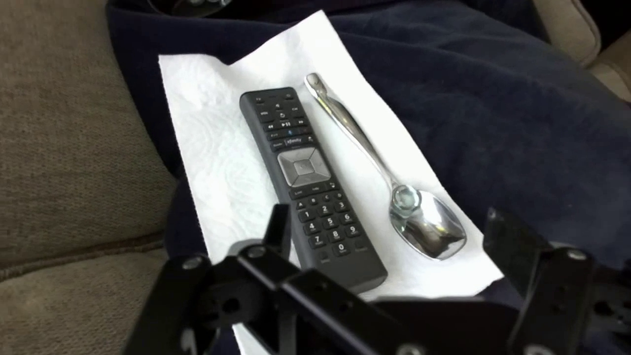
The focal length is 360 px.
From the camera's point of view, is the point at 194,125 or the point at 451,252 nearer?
the point at 451,252

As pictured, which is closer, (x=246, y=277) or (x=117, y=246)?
(x=246, y=277)

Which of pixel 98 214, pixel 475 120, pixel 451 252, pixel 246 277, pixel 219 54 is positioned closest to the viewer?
pixel 246 277

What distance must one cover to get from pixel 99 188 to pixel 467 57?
33.1cm

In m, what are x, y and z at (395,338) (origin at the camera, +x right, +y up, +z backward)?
(0.015, -0.032, -0.072)

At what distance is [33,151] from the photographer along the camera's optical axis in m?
0.286

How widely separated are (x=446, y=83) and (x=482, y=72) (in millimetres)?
29

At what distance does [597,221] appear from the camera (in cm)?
25.7

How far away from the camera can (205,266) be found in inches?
4.20

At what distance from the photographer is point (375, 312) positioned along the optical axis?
80 mm

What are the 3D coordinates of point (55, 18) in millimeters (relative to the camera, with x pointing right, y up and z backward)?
(-242, 148, -333)

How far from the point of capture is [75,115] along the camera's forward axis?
0.314 metres

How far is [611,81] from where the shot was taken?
1.778 ft

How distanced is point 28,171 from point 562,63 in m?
0.480

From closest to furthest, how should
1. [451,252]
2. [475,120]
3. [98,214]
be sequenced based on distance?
[451,252] < [475,120] < [98,214]

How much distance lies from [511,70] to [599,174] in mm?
103

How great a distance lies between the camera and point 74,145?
306 mm

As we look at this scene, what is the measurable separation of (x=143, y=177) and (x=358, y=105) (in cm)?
21.4

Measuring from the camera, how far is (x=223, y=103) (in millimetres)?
318

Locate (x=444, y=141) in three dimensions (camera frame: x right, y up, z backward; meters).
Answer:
(0.101, 0.030, -0.290)

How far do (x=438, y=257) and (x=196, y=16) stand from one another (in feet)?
1.077

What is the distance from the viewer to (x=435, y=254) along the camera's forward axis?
24.6 centimetres

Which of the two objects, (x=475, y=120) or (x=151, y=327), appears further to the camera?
(x=475, y=120)
